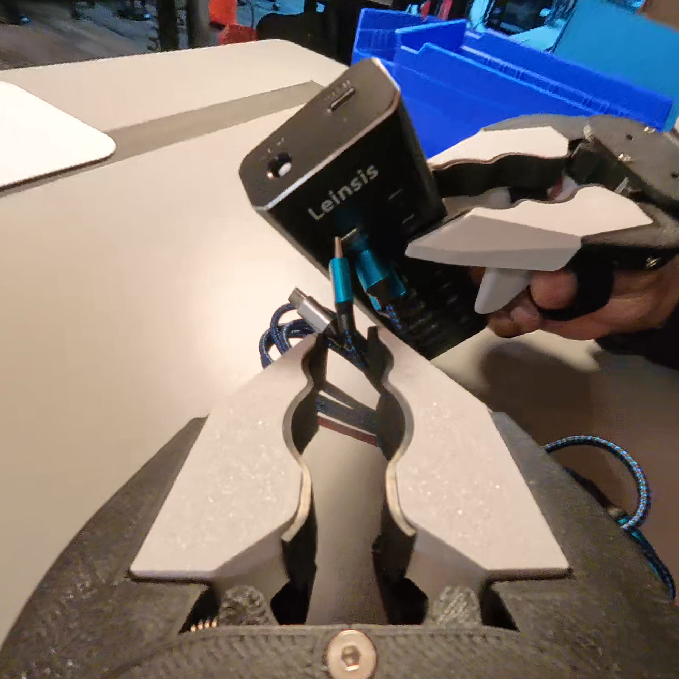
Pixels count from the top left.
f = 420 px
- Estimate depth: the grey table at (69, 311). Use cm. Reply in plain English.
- The grey table at (69, 311) appears at a camera distance of 24.2 cm.
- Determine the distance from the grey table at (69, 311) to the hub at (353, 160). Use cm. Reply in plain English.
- A straight line from the grey table at (69, 311) to the hub at (353, 160) would be 20.0 cm long.
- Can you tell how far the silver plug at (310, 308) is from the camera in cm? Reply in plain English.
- The depth of the silver plug at (310, 308) is 15.1 cm.
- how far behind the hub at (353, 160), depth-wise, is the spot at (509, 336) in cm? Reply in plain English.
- The range offset of the spot at (509, 336) beyond the hub at (353, 160) is 13.6 cm.
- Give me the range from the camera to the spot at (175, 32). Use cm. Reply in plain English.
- Measured from the camera, the spot at (175, 32) is 213.6 cm away.
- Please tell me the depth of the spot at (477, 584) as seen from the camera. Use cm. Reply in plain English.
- From where the picture was taken, the spot at (477, 584) is about 5.9 cm away.
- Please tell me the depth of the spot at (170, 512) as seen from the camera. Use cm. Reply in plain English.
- The spot at (170, 512) appears at a camera distance of 7.1 cm.
